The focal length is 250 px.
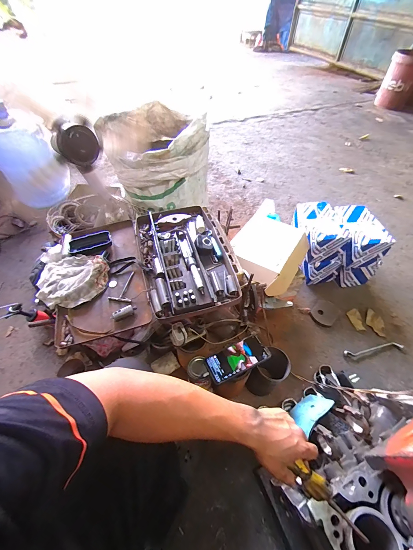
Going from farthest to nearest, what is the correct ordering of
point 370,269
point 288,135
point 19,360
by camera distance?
point 288,135
point 370,269
point 19,360

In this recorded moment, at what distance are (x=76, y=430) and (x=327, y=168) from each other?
1.896 meters

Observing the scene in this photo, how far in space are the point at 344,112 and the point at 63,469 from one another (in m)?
2.867

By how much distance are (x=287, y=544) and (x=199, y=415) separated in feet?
1.611

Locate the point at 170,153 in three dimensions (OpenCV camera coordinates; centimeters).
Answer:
(-12.1, -40.4, 83.4)

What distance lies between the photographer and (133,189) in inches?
36.58

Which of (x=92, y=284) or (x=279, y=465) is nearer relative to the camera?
(x=279, y=465)

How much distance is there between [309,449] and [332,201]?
53.45 inches

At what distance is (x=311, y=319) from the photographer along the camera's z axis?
956 mm

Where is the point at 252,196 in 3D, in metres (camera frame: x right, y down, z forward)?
(0.263, -0.453, 1.448)

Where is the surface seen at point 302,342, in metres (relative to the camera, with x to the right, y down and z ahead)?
(0.345, 0.242, 0.901)

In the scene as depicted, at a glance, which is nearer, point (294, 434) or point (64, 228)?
point (294, 434)

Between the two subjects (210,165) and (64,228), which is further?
(210,165)

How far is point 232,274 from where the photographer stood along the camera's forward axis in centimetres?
61.8

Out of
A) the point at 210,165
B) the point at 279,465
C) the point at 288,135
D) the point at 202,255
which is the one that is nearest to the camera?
the point at 279,465

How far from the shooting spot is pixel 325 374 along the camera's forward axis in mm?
797

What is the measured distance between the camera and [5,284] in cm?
108.4

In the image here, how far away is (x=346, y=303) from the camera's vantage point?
101.1 centimetres

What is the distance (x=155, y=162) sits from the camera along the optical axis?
0.845 m

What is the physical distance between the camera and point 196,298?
1.840ft

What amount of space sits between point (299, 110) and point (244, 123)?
1.858ft

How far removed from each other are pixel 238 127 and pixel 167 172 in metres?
1.476

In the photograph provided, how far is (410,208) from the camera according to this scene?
1407mm
